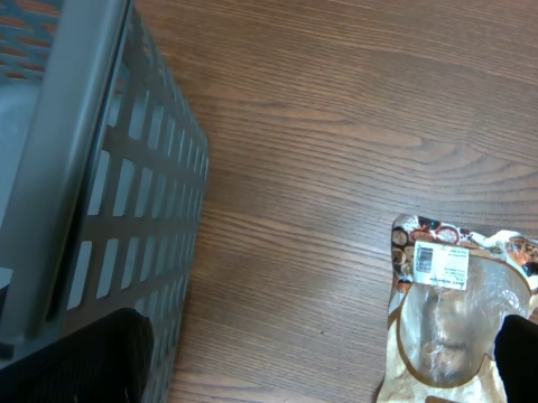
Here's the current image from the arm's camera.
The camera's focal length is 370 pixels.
In distance from the camera, the white barcode label located at (439, 259) compared with the grey basket located at (84, 141) is farther.
For the grey basket located at (84, 141) to get to the white barcode label located at (439, 259), it must be dragged across the image to the right.
the on-screen vertical direction for getting the grey basket located at (84, 141) to the white barcode label located at (439, 259) is down
